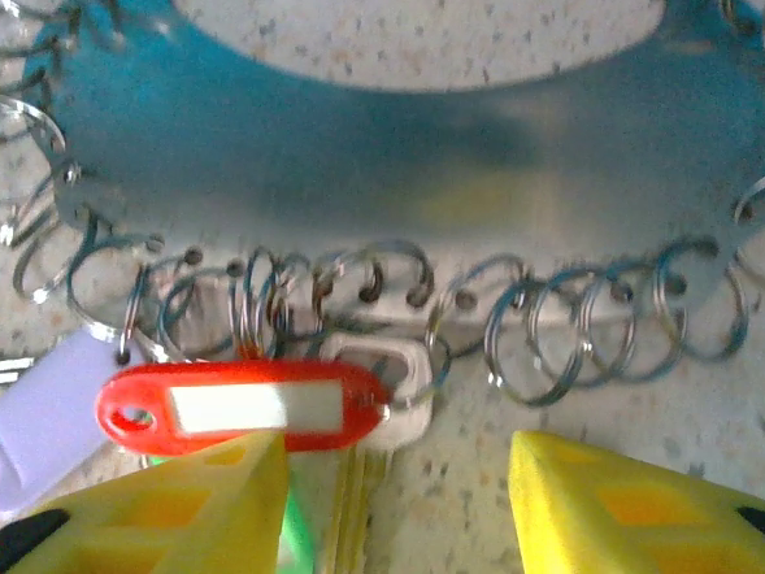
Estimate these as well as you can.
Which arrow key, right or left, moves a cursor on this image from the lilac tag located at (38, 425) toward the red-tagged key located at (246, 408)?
right
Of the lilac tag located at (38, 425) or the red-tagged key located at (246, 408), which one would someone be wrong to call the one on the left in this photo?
the red-tagged key
